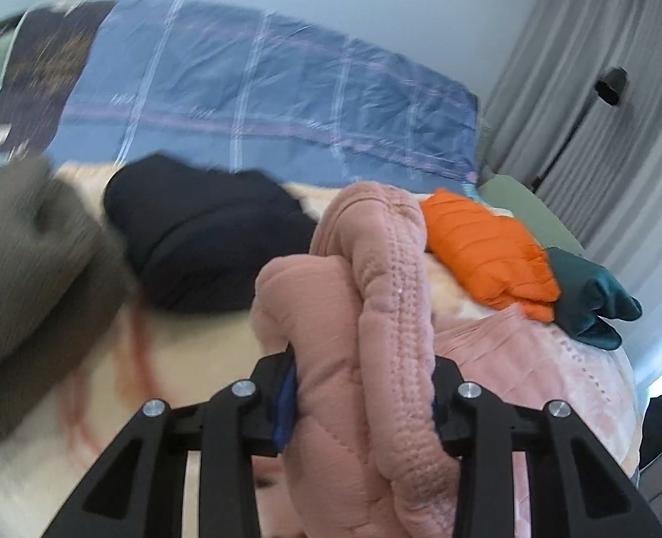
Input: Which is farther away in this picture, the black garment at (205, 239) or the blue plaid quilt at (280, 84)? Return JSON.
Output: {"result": "blue plaid quilt"}
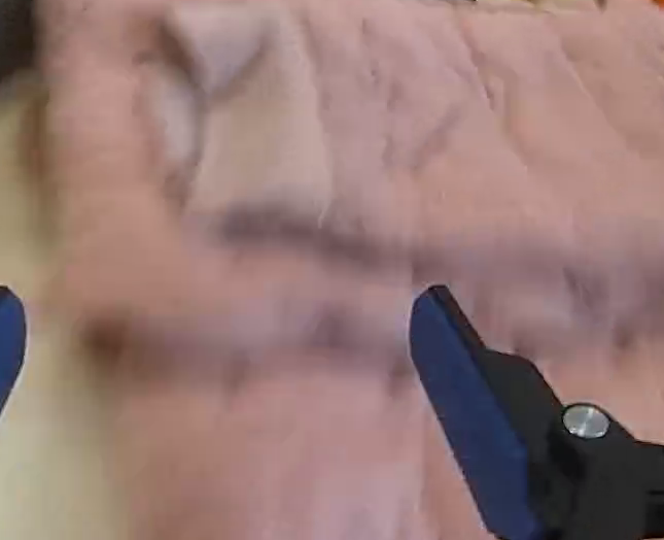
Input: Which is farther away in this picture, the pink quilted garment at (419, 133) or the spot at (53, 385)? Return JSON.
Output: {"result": "pink quilted garment at (419, 133)"}
